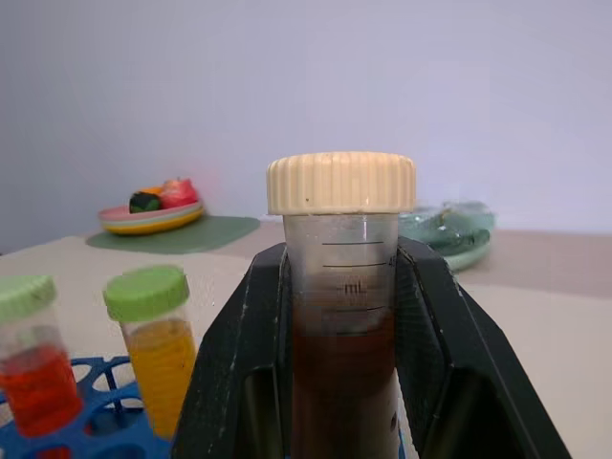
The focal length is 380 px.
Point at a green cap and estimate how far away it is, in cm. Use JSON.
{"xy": [139, 295], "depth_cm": 14.8}
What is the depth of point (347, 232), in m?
0.078
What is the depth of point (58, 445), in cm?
16.5
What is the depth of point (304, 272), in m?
0.082
